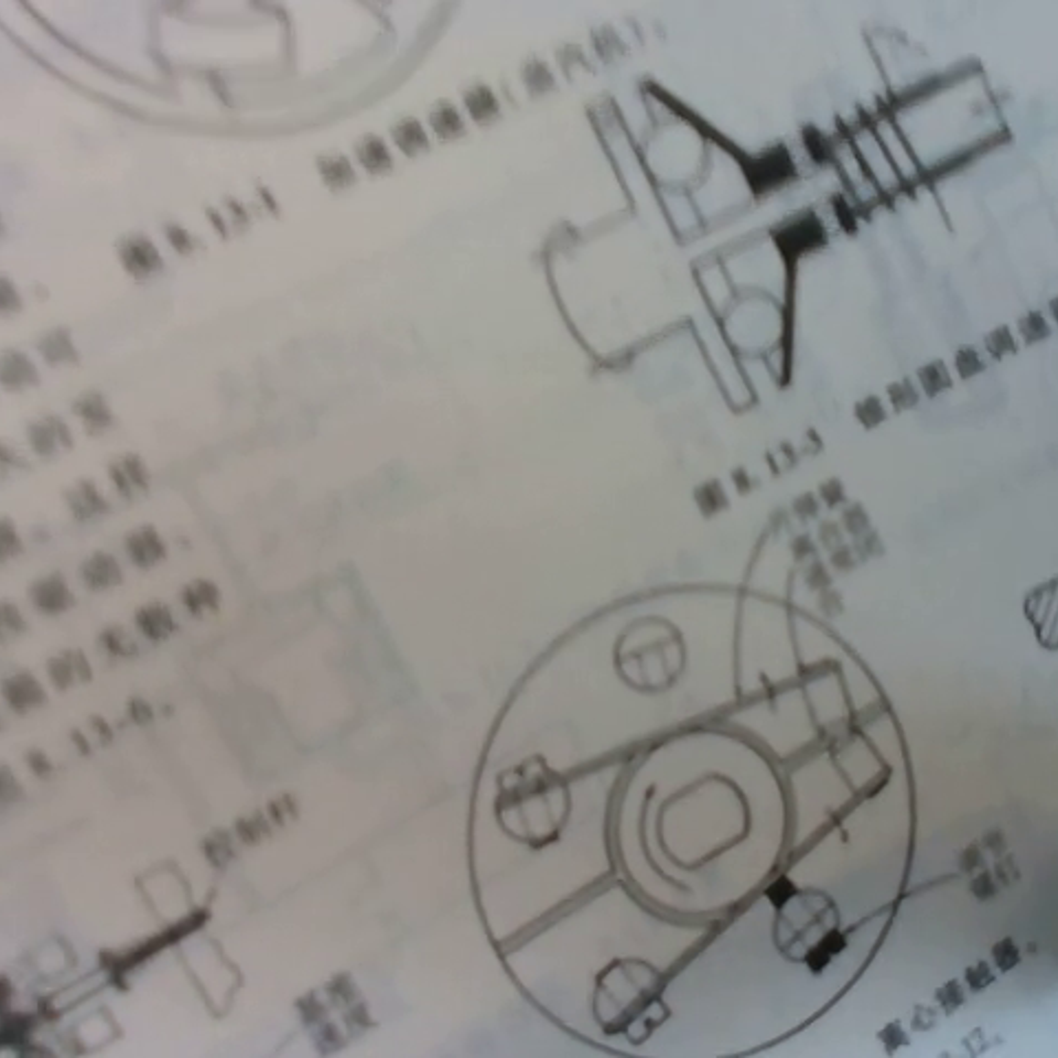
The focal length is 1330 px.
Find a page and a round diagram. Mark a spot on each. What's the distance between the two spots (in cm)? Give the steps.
Page: at (646, 494), depth: about 11.6 cm
Round diagram: at (691, 832), depth: about 11.6 cm
Difference across the image: about 3.0 cm
Depth difference = 11.6 - 11.6 = 0.0 cm
Distance = sqrt(difference across the image^2 + depth difference^2) = sqrt(3.0^2 + 0.0^2) = 3.0 cm
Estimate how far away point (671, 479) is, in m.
0.12
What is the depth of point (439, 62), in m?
0.11
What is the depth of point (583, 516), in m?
0.11
